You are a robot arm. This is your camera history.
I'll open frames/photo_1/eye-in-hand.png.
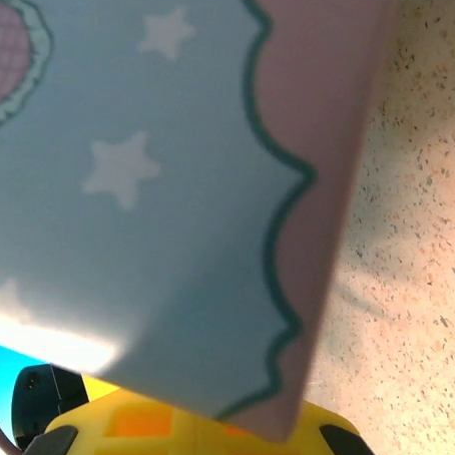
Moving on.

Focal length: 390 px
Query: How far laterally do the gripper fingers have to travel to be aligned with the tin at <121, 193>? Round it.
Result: 0.01 metres left.
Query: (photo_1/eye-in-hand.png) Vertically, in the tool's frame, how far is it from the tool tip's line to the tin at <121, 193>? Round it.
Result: 0.06 metres up.
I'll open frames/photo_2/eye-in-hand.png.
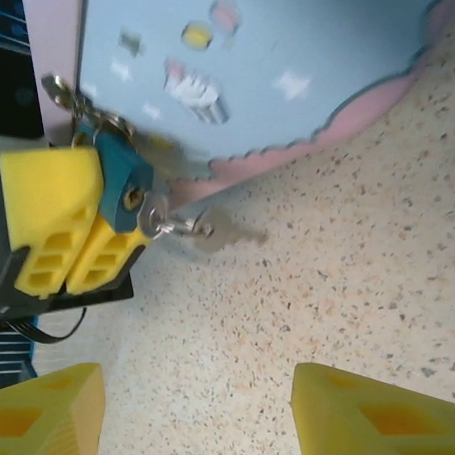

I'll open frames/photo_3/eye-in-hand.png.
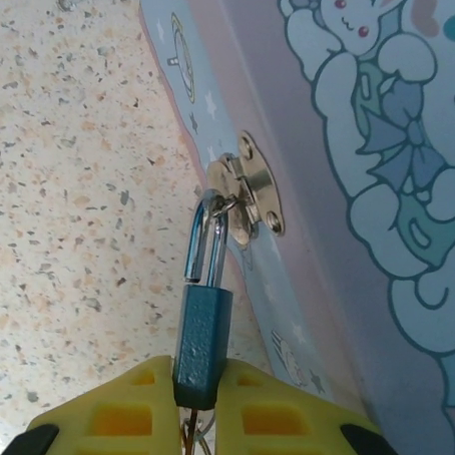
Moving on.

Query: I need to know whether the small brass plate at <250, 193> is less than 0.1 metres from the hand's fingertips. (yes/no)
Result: Yes.
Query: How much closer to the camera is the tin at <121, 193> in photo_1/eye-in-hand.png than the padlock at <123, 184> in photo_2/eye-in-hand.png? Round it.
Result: 0.07 metres.
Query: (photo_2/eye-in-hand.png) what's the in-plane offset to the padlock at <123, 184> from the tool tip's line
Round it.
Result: 0.02 metres left, then 0.03 metres up.
